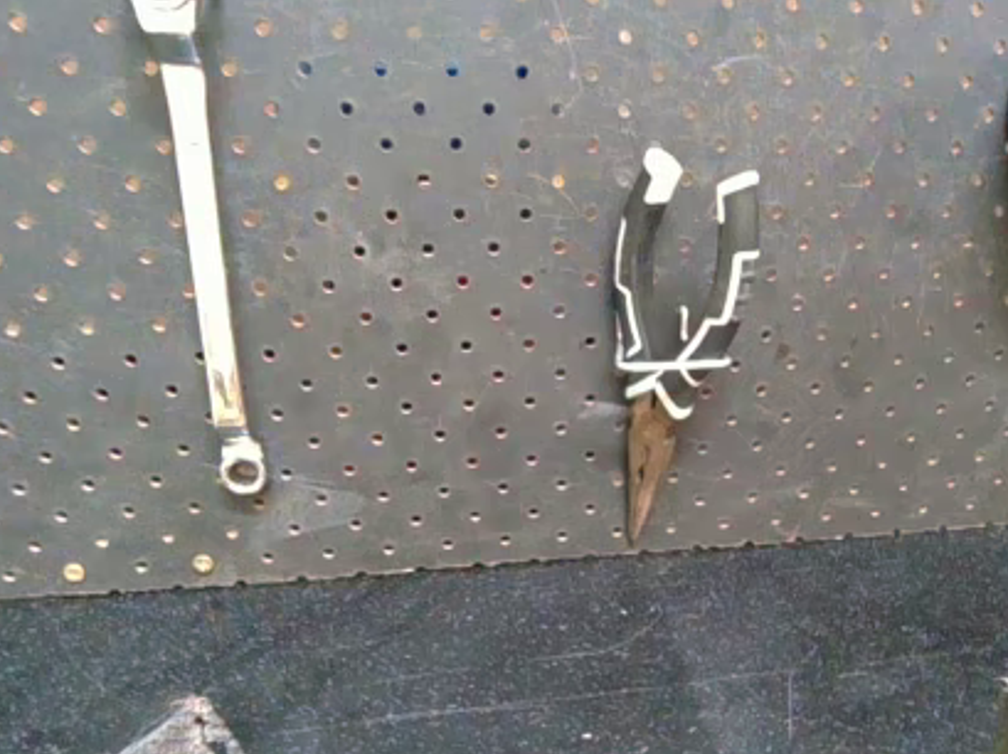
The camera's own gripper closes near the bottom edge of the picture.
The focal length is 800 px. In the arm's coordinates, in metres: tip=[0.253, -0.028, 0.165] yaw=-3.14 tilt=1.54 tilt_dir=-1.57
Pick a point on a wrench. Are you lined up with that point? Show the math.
Wrench: pixel (213, 304)
Where the gripper would land if lowered vertically: below the image
Error right in the image ≈ -0.154 m
Error up in the image ≈ 0.212 m
Image right, in the arm's axes = (cos(yaw), sin(yaw)) = (cos(-3.14), sin(-3.14)) = (-1.000, -0.002)
Image up, in the arm's axes = (-sin(yaw), cos(yaw)) = (0.002, -1.000)
Move = error right * image right + error up * image up = -0.154 * (-1.000, -0.002) + 0.212 * (0.002, -1.000) = (0.154, -0.212) m
Target = tip + move = (0.253, -0.028) + (0.154, -0.212) = (0.407, -0.240) m
Distance to move = sqrt(0.154^2 + (-0.212)^2) = 0.262 m
Lined up (within 0.02 m)? 0.262 >= 0.02, so no
